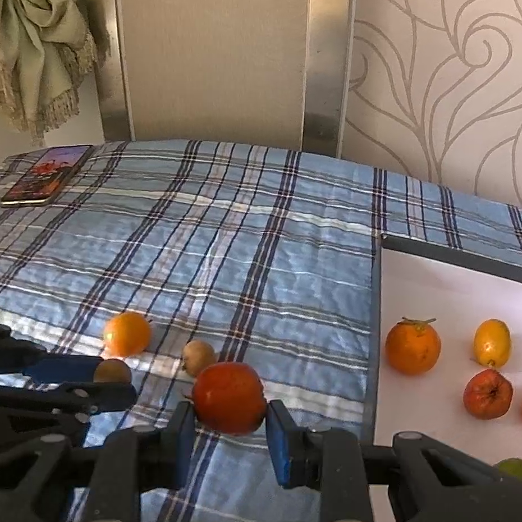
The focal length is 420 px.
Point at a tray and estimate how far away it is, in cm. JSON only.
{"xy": [375, 324], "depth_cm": 26.6}
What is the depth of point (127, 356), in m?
0.286
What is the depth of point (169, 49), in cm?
52.1
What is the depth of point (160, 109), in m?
0.593
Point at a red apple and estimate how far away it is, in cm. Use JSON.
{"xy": [229, 398], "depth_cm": 13.4}
